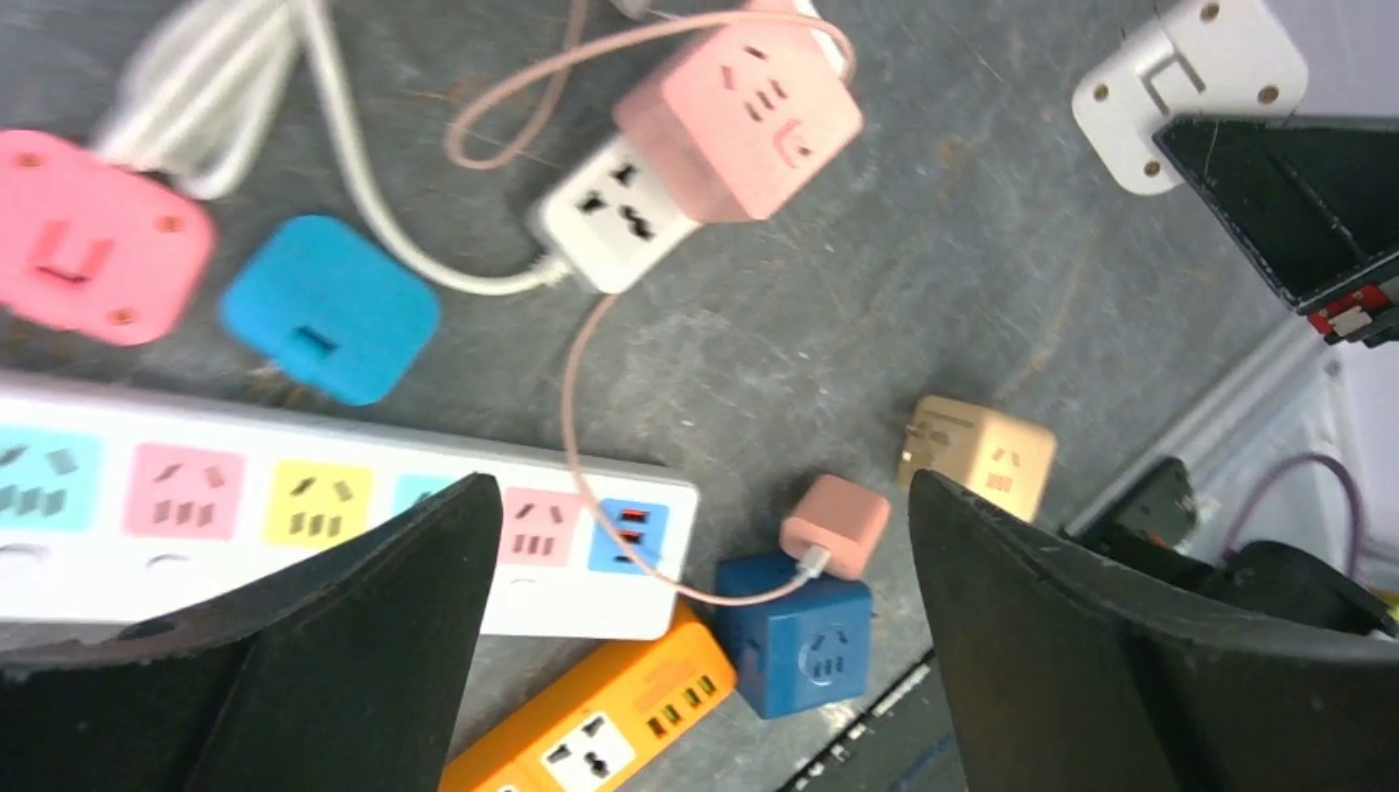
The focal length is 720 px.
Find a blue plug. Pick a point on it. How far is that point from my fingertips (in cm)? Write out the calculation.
Where the fingertips would meet: pixel (701, 488), depth: about 14.9 cm
Blue plug: pixel (322, 304), depth: about 26.8 cm
Forward = object depth - fingertip depth = 26.8 - 14.9 = 11.9 cm
Right of the fingertips: about -14.5 cm
Down from the fingertips: about -5.4 cm
Distance = sqrt(forward^2 + right^2 + down^2) = sqrt(11.9^2 + (-14.5)^2 + (-5.4)^2) = 19.5 cm
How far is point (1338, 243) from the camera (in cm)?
23.6
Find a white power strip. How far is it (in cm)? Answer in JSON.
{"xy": [172, 494], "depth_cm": 24.7}
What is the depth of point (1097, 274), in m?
0.466
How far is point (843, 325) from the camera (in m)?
0.388
